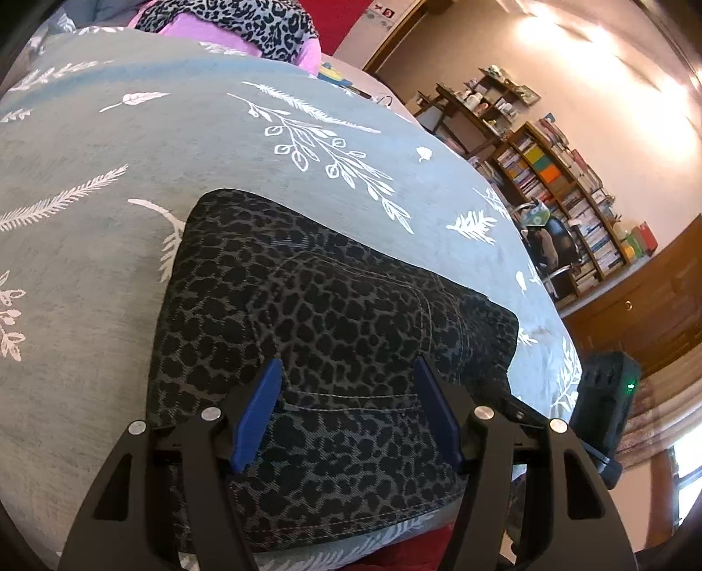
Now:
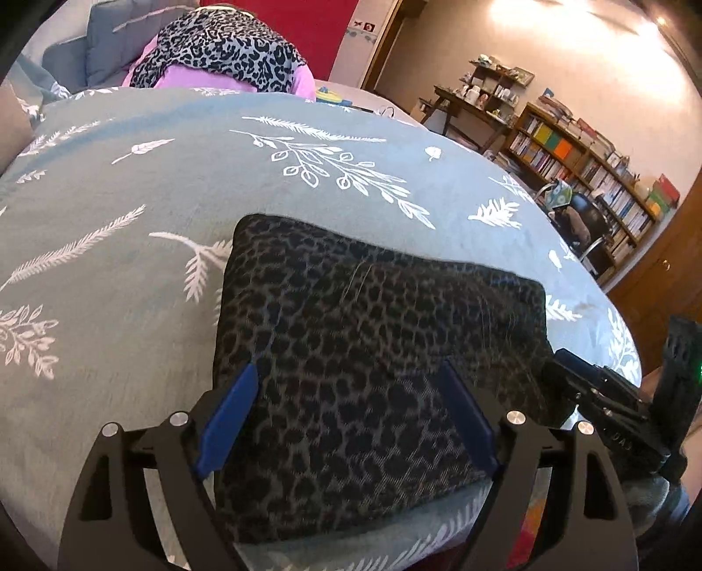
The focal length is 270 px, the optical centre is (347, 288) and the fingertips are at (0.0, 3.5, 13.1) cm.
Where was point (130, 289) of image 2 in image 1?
[103, 261]
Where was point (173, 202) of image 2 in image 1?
[157, 166]
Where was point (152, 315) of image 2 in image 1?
[124, 294]
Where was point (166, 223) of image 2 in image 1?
[147, 189]
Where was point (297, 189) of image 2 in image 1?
[286, 171]
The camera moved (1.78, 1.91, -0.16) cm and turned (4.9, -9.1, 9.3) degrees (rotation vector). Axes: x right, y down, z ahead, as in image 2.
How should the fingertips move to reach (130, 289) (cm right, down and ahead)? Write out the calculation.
In image 1: (103, 261)
Lens distortion: too large to triangulate
Depth ≈ 16.0 cm
Right of the camera ≈ -16.9 cm
Down from the camera ≈ 0.0 cm
From the fingertips = (right, down, depth) - fingertips = (-16.9, 0.0, 16.0) - (0.0, 3.5, 13.1) = (-16.9, -3.5, 2.9) cm
Between the fingers? no
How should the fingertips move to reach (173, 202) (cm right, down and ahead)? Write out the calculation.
In image 1: (157, 166)
Lens distortion: too large to triangulate
Depth ≈ 23.2 cm
Right of the camera ≈ -18.5 cm
Down from the camera ≈ -9.1 cm
From the fingertips = (right, down, depth) - fingertips = (-18.5, -9.1, 23.2) - (0.0, 3.5, 13.1) = (-18.5, -12.6, 10.1) cm
Between the fingers? no
